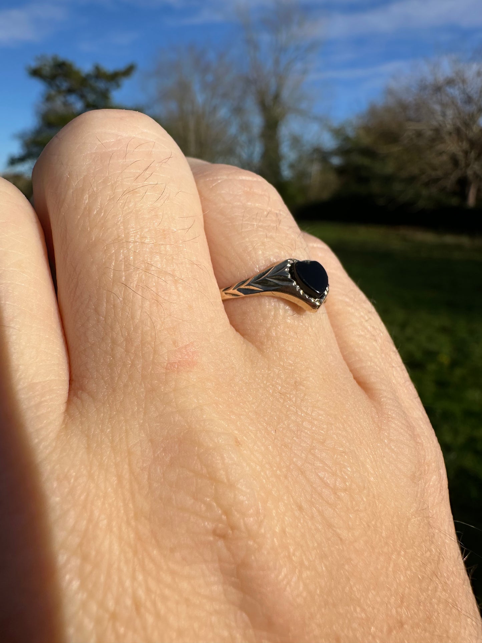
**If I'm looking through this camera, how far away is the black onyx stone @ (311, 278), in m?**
0.101 m

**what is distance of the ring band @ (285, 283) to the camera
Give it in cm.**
9.9 cm

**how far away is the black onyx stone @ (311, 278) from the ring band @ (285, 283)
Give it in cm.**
0.4 cm

